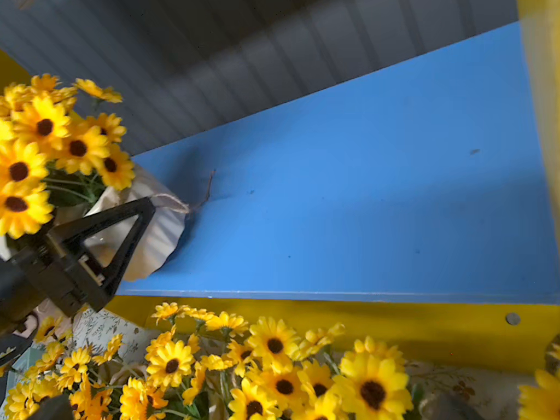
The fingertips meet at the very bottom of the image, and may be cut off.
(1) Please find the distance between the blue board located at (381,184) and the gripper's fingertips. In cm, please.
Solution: My estimate: 20.6 centimeters.
